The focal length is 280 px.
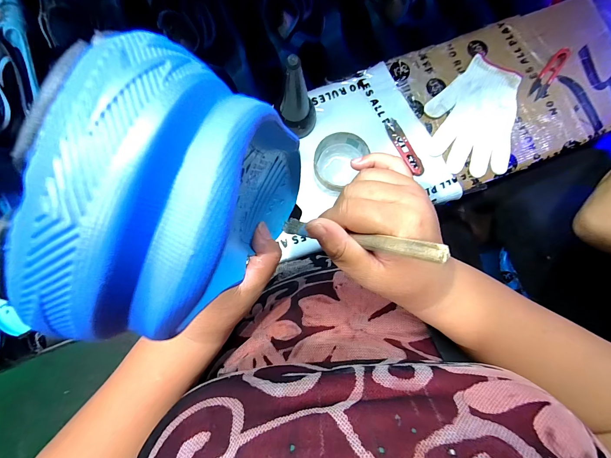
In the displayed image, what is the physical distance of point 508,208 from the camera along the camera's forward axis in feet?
2.114

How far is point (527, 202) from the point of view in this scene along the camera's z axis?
604 mm

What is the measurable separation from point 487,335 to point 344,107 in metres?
0.391

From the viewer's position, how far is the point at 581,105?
477 millimetres

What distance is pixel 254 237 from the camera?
21.7 cm

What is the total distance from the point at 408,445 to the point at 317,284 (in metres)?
0.180

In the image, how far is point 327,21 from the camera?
0.536 m

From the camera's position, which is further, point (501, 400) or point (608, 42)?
point (608, 42)

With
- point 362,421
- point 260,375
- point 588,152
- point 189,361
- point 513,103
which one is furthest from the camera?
point 588,152

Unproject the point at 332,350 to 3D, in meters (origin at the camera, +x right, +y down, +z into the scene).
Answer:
(0.023, 0.103, 0.238)

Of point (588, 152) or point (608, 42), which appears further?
point (588, 152)

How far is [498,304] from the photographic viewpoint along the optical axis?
215 mm

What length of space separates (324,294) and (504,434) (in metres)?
0.173

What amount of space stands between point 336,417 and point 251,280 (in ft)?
0.351

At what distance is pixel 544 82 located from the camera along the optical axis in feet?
1.562

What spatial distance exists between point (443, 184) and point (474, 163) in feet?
0.201

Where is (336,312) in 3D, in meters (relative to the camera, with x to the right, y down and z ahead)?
(0.030, 0.080, 0.270)

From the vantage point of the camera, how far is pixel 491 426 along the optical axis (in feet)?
0.494

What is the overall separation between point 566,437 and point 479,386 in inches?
1.68

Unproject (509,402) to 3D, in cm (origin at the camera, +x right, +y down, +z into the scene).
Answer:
(12.0, 10.3, 16.6)

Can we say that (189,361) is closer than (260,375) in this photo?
No

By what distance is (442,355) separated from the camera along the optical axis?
0.236 m

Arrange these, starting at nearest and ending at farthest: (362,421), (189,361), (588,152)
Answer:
(362,421) → (189,361) → (588,152)
